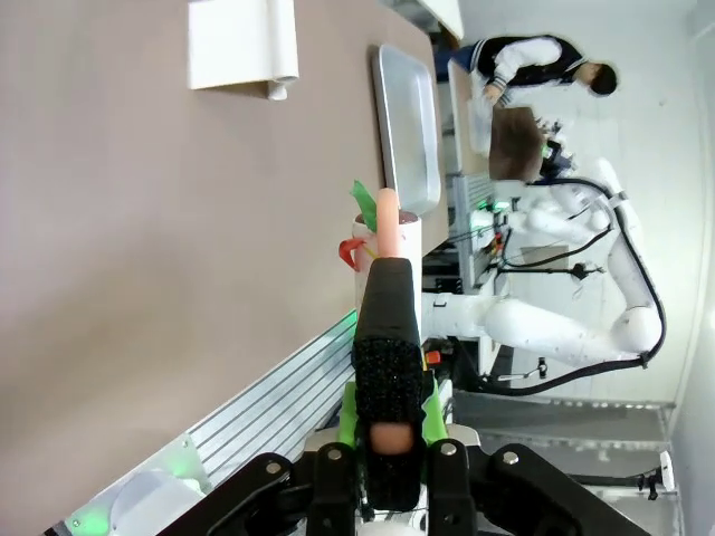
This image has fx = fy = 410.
How far is pixel column 469, row 79 from where the picture was taken?
(A) 53.3 inches (B) 33.5 inches (C) 84.8 inches (D) 21.0 inches

C

which of pixel column 30, row 194 and pixel column 492, row 195 does the camera see from farther away
(A) pixel column 30, row 194 (B) pixel column 492, row 195

B

How far does pixel column 626, row 225 lie from the point of view of this shot?
(A) 32.7 inches (B) 18.1 inches

A

Judging from the image, how far is pixel column 212, row 185 from pixel column 469, row 79?
(A) 124.5 inches (B) 86.7 inches

B

For this image, determine the depth of pixel column 483, row 135.
(A) 157.3 inches (B) 84.5 inches (C) 45.4 inches (D) 292.8 inches

B

